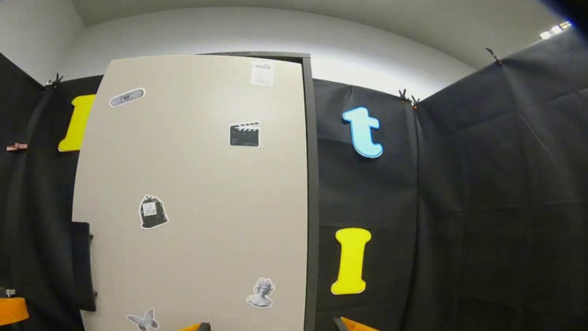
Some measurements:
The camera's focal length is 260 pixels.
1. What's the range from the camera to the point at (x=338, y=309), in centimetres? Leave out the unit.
77.7
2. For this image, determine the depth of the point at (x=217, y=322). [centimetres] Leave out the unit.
25.7
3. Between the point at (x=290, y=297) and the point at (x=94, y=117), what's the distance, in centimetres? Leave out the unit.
41.1
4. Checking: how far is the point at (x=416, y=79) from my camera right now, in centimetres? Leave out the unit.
124.7
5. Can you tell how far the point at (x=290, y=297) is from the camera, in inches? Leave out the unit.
11.3
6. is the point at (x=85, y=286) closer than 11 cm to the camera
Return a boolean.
False
